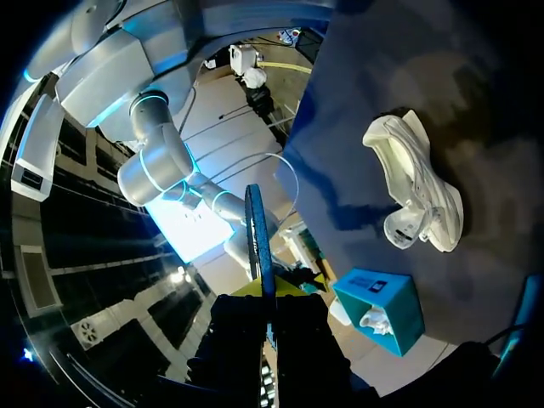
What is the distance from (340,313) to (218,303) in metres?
1.858

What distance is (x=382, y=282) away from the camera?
1.591 ft

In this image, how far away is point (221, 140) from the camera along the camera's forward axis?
7.349 feet

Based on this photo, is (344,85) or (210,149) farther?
(210,149)

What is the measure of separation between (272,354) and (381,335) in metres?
2.335

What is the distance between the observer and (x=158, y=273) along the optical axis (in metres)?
4.162

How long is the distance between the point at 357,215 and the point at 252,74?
2162mm

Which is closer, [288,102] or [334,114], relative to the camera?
[334,114]

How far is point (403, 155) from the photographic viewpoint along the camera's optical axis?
257mm

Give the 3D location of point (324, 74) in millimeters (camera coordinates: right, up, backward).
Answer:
(135, 335, -343)

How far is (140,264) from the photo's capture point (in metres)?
3.688

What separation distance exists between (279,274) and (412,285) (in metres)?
0.432

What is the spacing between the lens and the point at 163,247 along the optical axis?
15.460ft

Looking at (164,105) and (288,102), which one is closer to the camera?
(164,105)

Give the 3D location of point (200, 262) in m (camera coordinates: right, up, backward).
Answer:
(-0.917, -0.705, -2.150)

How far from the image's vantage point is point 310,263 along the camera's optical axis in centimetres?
184.2

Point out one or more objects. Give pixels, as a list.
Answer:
- insole (257, 242)

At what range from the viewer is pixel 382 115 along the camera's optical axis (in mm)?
281
